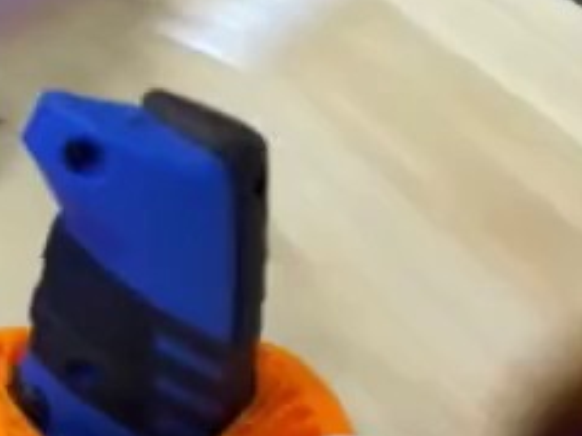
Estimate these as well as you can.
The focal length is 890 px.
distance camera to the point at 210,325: 146mm
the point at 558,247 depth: 563mm
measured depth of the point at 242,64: 756mm
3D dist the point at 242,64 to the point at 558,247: 310mm
